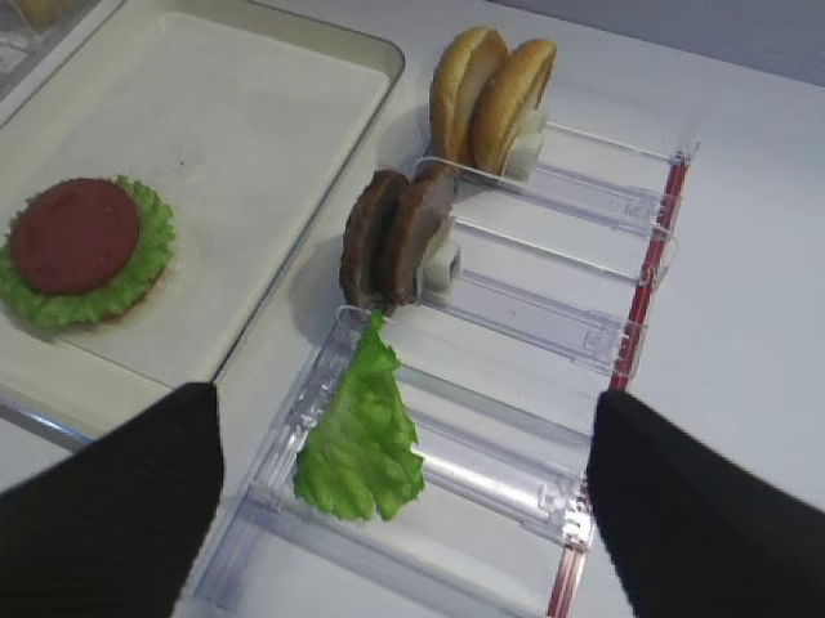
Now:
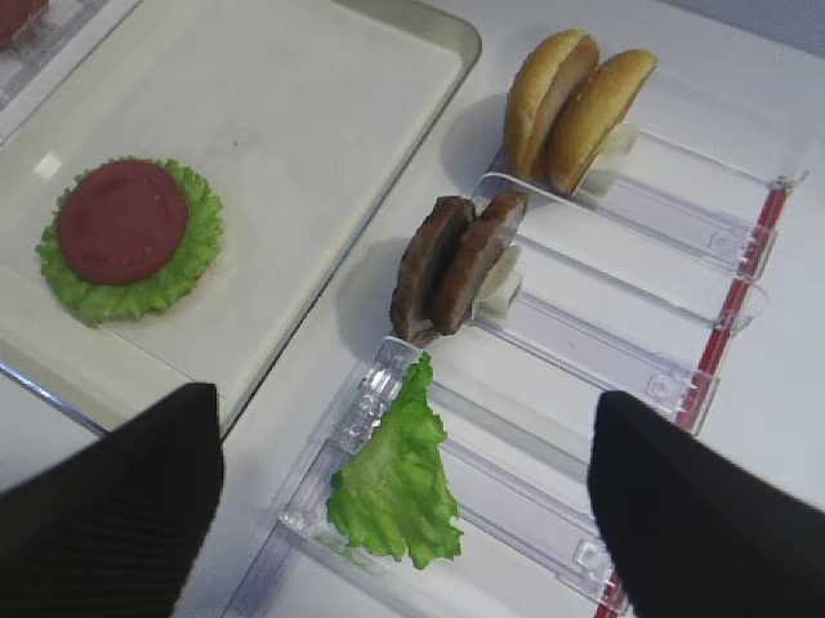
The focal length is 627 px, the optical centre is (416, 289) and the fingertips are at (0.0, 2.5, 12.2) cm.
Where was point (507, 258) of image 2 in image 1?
[444, 227]
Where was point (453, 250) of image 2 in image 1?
[392, 214]
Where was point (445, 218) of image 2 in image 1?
[382, 185]
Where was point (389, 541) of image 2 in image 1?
[357, 499]
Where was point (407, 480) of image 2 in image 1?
[368, 421]
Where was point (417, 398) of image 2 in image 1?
[369, 340]
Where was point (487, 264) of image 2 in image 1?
[425, 229]
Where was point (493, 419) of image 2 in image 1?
[445, 385]
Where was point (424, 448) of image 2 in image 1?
[381, 382]
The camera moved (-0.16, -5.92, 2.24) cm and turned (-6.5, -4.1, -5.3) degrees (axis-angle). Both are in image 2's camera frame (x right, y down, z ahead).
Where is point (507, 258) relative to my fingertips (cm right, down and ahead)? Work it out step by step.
In image 1: (444, 227)
Lens distortion: small
Without the rotation = (444, 227) rotated by (6.5, 4.1, 5.3) degrees = (499, 159)
Parallax in y = 159 - 258 = -99 px
Pixels from centre = 159 - 289 = -130 px
Depth = (focal length × move down - pixels from centre × move ahead) / parallax = (627 × (-5.92) - (-130) × 2.24) / (-99) = (-3711.84 - (-291.2)) / (-99) = -3420.64 / (-99) = 34.6 cm
Right of the camera = (x - centre x) × depth / focal length = (507 - 416) × 34.6 / 627 = 5.0 cm
Down from the camera = (y - centre y) × depth / focal length = (258 - 289) × 34.6 / 627 = -1.7 cm
From the fingertips = (right, down, depth) - fingertips = (5.0, -1.7, 34.6) - (0.0, 2.5, 12.2) = (5.0, -4.2, 22.4) cm
Would the fingertips close on that exact spot? no
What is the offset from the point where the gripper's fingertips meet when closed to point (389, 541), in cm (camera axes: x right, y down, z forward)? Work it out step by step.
In image 1: (357, 499)
Lens distortion: small
Without the rotation = (357, 499) rotated by (6.5, 4.1, 5.3) degrees = (388, 418)
Parallax in y = 418 - 541 = -123 px
Pixels from centre = 418 - 289 = 129 px
Depth = (focal length × move down - pixels from centre × move ahead) / parallax = (627 × (-5.92) - 129 × 2.24) / (-123) = (-3711.84 - 288.96) / (-123) = -4000.8 / (-123) = 32.5 cm
Right of the camera = (x - centre x) × depth / focal length = (389 - 416) × 32.5 / 627 = -1.4 cm
Down from the camera = (y - centre y) × depth / focal length = (541 - 289) × 32.5 / 627 = 13.1 cm
From the fingertips = (right, down, depth) - fingertips = (-1.4, 13.1, 32.5) - (0.0, 2.5, 12.2) = (-1.4, 10.6, 20.3) cm
Would the fingertips close on that exact spot? no
